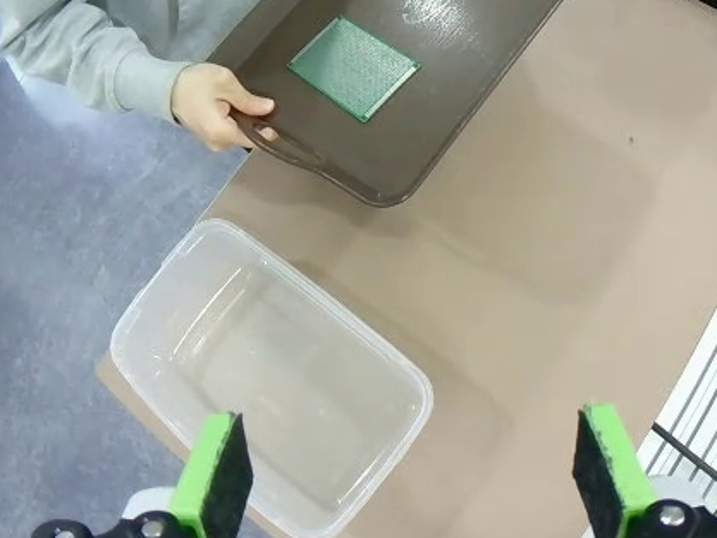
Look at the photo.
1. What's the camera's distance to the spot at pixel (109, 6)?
67.9cm.
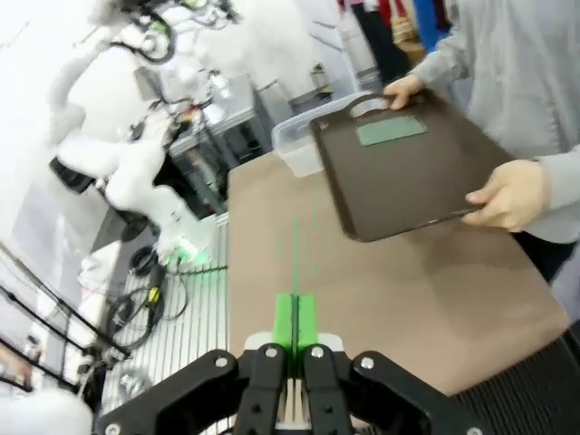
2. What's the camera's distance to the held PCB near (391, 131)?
57.2cm.
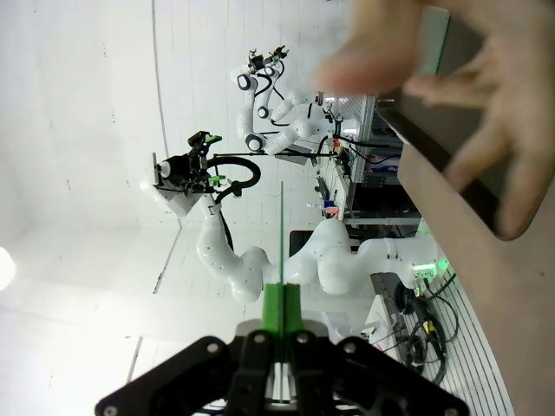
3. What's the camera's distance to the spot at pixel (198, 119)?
301.9cm.
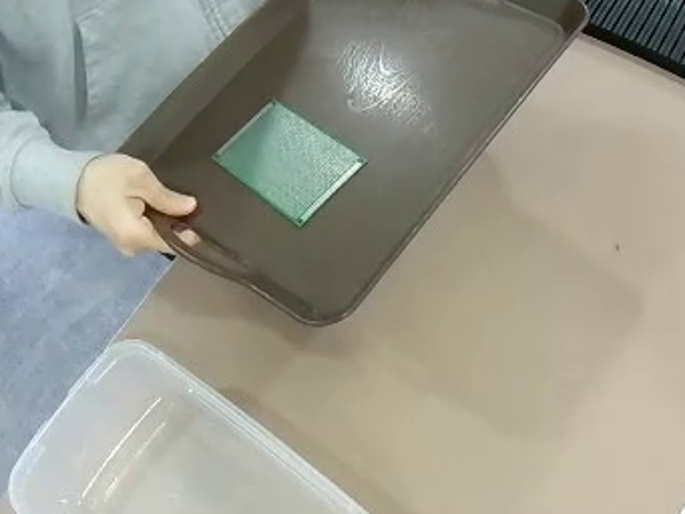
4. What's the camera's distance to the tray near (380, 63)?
66.5cm.
